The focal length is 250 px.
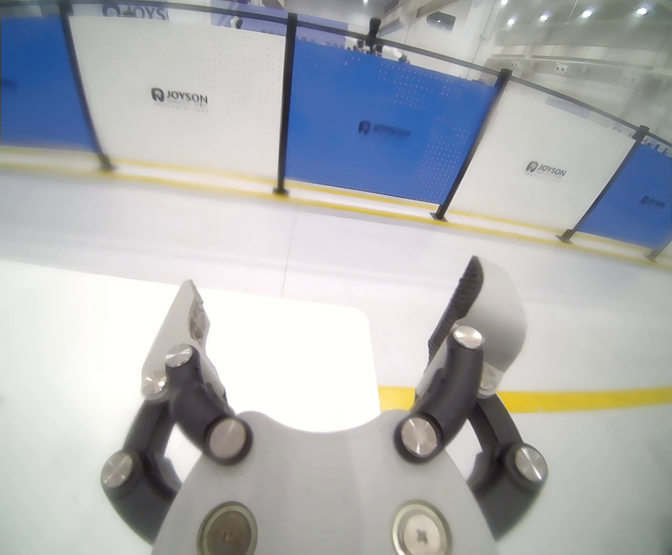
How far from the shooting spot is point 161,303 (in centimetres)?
43.4

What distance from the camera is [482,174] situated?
203.5cm

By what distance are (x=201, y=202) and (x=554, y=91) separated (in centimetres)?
263.4

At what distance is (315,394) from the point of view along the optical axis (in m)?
0.359

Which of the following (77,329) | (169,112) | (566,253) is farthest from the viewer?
(566,253)

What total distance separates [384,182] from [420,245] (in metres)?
0.632

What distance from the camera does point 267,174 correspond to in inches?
80.20

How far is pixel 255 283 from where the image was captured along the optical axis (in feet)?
4.296

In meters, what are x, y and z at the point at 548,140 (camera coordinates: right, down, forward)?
(1.717, -0.988, 1.843)

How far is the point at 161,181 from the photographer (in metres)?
1.871

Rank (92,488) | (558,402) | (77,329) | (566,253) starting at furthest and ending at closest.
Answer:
(566,253), (558,402), (77,329), (92,488)

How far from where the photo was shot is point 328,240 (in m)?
1.683

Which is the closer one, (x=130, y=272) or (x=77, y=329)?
(x=77, y=329)

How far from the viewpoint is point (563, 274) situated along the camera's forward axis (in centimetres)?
185.2

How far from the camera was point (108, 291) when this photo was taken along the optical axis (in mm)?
433

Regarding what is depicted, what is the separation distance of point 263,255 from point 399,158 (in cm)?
130.3

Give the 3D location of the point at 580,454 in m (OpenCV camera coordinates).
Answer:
(1.032, 0.768, 0.913)

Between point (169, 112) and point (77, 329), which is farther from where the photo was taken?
point (169, 112)

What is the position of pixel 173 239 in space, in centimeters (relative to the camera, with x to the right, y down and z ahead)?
(-91.0, -15.7, 145.9)

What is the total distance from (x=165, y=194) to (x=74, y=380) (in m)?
1.796

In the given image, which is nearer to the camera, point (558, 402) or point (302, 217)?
point (558, 402)

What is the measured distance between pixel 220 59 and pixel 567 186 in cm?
290.9

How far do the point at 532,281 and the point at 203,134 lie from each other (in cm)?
261.4
